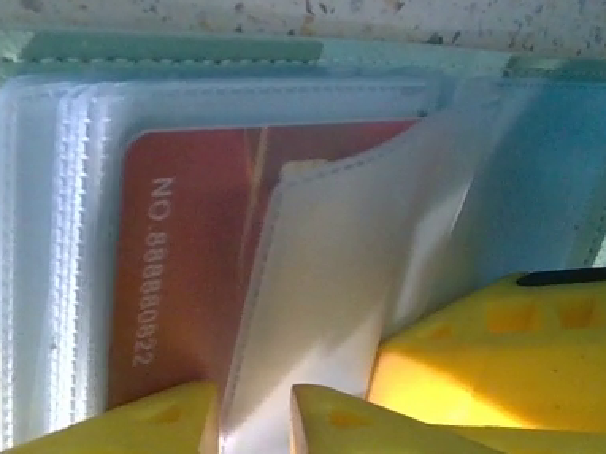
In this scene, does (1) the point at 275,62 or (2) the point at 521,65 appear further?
(2) the point at 521,65

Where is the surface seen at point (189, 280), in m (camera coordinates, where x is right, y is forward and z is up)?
(-0.015, 0.082, -0.007)

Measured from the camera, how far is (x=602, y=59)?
0.462 feet

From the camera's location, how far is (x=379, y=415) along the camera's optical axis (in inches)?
3.22

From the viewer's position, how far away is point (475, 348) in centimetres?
11.9

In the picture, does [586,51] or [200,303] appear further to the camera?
[586,51]

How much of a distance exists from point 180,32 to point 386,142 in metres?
0.037

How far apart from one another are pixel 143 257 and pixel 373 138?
0.133 feet

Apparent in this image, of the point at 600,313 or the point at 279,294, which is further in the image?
the point at 600,313

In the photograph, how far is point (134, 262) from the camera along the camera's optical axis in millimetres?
75

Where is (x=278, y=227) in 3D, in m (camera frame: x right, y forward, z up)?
(-0.004, 0.089, 0.000)

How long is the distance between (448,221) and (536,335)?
0.026 metres

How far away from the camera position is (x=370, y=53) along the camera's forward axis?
0.097 m

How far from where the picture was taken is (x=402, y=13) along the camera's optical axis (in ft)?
0.331

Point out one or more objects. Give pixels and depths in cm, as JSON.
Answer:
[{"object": "red credit card", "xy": [199, 254], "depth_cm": 8.1}]

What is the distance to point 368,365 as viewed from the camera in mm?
124

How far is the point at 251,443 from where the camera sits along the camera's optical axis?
10.9cm

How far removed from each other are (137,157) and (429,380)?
0.077 metres
